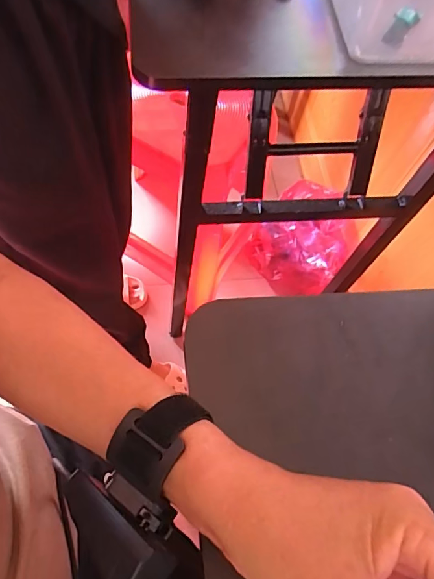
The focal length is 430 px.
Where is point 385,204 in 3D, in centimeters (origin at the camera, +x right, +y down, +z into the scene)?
(26.3, -13.2, 71.9)

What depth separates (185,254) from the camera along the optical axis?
70.3 centimetres

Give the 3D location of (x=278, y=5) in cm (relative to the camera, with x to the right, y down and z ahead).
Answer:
(6.7, -32.0, 51.6)

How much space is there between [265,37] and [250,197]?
224 millimetres

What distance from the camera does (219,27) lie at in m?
0.472

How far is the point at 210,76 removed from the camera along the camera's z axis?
0.436 metres

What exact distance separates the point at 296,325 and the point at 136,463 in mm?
159

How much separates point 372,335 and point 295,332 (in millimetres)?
58

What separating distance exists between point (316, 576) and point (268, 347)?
15.8cm

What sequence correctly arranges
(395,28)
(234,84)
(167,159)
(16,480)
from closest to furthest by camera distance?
(16,480) → (234,84) → (395,28) → (167,159)

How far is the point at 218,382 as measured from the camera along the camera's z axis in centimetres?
28.8

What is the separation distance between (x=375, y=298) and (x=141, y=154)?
0.558m

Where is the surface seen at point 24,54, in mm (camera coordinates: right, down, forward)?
(-172, -207, 376)

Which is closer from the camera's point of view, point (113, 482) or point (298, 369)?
point (113, 482)

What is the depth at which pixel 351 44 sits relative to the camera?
47.9cm

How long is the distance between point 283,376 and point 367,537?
13.3 cm

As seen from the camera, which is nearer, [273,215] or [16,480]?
[16,480]

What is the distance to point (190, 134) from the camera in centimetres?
51.5

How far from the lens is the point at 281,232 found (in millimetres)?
1254

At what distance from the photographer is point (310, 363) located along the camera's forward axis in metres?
0.307

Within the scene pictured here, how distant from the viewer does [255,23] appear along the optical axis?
48.6cm

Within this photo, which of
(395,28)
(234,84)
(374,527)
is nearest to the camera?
(374,527)

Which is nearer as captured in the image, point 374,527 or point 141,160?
point 374,527
